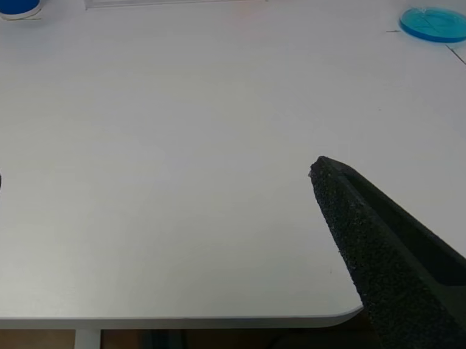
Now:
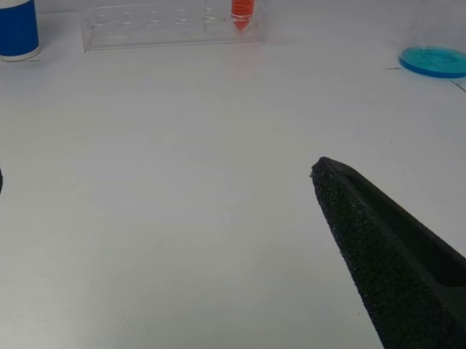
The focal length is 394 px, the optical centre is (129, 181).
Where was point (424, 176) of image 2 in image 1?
[406, 145]
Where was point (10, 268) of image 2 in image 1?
[22, 228]
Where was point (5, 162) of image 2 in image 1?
[12, 127]
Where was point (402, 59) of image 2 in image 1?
[402, 21]
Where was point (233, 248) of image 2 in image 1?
[223, 212]
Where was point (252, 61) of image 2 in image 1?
[253, 22]
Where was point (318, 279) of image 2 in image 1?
[297, 241]
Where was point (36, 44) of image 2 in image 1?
[37, 1]
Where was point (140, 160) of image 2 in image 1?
[140, 126]
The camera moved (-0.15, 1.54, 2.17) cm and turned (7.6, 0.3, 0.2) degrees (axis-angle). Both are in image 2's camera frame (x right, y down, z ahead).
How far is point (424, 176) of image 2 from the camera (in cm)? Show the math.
Same point in image 1: (406, 145)
Lens distortion: small
With the camera's turn undone = (406, 145) rotated by (-7.6, -0.3, -0.2) degrees = (402, 196)
Parallax in x = 402 - 424 = -22 px
Pixels from centre = 402 - 129 = 273 px
Depth = (focal length * move right - pixels from centre * move ahead) / parallax = (394 * (-0.15) - 273 * 2.17) / (-22) = (-59.1 - 592.41) / (-22) = -651.51 / (-22) = 29.6 cm
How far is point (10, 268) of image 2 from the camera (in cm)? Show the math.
Same point in image 1: (22, 228)
Lens distortion: small
With the camera's turn undone = (22, 228) rotated by (-7.6, -0.3, -0.2) degrees = (17, 283)
Parallax in y = 283 - 268 = 15 px
Pixels from centre = 283 - 181 = 102 px
Depth = (focal length * move down - pixels from centre * move ahead) / parallax = (394 * 1.54 - 102 * 2.17) / 15 = (606.76 - 221.34) / 15 = 385.42 / 15 = 25.7 cm
